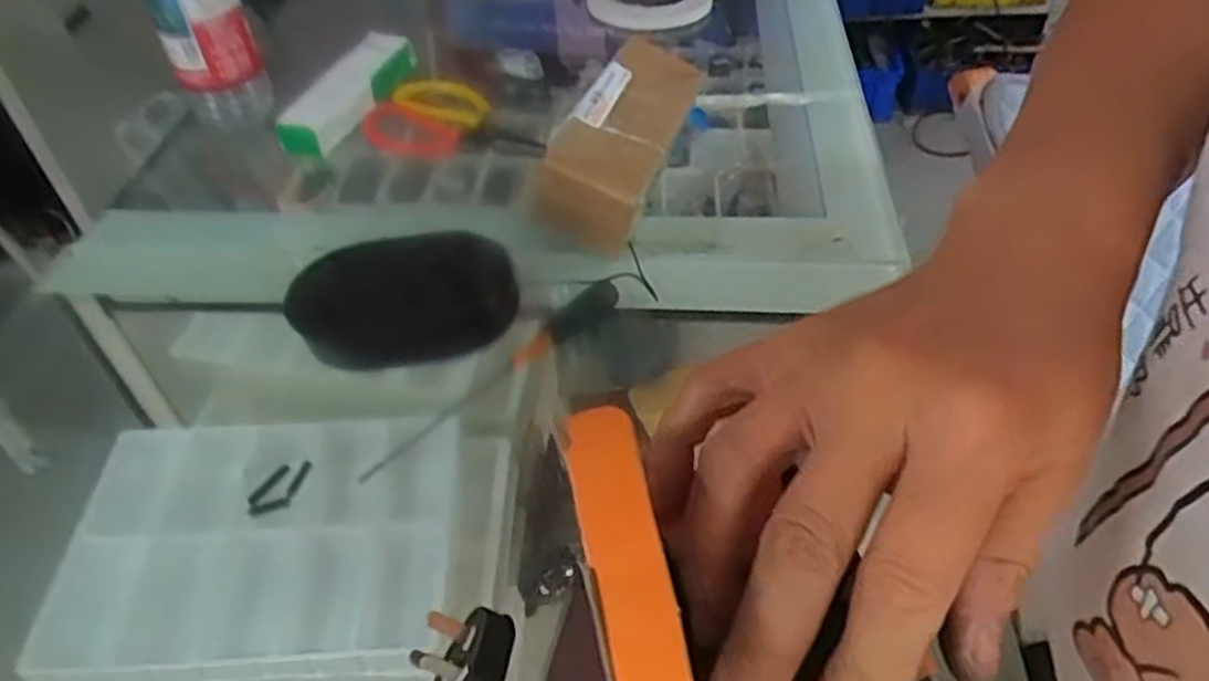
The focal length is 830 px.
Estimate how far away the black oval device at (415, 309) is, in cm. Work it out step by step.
Edges: (284, 315), (519, 284)
Physical span across the line of sight ≈ 12.9 cm
Span in the image = √((519 − 284)² + (315 − 284)²) = 237 px
Distance = focal length × physical span / span in the image = 830 × 12.9 / 237 = 45.2 cm
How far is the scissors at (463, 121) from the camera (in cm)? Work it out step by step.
Edges: (367, 140), (542, 141)
Physical span across the line of sight ≈ 14.7 cm
Span in the image = √((542 − 367)² + (141 − 140)²) = 175 px
Distance = focal length × physical span / span in the image = 830 × 14.7 / 175 = 69.7 cm
